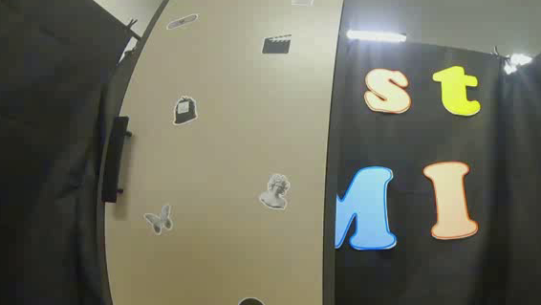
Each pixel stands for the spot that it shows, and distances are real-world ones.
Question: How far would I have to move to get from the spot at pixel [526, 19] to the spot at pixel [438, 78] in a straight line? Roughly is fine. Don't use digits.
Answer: one thousand four hundred nineteen millimetres

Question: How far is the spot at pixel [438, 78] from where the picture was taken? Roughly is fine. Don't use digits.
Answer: one thousand ninety-six millimetres

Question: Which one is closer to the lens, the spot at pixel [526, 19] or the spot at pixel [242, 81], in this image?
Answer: the spot at pixel [242, 81]

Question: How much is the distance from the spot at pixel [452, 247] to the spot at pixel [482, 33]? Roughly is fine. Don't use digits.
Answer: one thousand six hundred eighty-one millimetres

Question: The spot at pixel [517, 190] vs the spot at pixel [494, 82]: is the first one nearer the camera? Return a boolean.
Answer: true

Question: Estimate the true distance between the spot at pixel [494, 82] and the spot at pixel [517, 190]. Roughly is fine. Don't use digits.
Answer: five hundred thirty-seven millimetres

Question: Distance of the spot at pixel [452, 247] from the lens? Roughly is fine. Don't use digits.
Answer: eight hundred seventy-four millimetres

